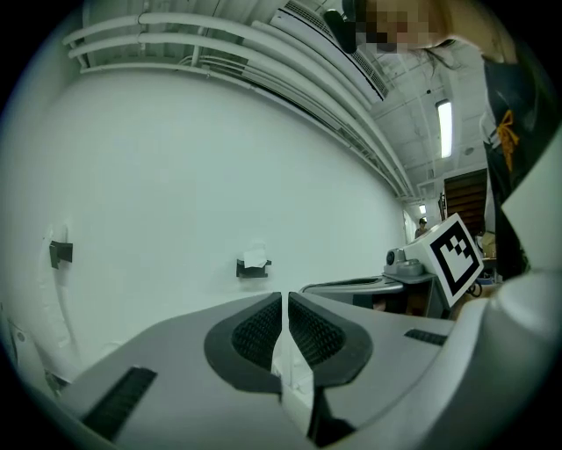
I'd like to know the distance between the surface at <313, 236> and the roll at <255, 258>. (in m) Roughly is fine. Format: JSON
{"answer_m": 0.54}
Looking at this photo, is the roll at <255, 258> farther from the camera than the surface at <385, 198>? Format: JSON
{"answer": false}
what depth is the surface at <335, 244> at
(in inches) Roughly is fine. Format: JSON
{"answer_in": 47}
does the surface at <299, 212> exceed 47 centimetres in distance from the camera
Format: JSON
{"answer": true}
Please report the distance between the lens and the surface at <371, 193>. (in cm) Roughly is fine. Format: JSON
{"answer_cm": 191}
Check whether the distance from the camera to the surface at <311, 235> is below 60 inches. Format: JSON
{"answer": true}
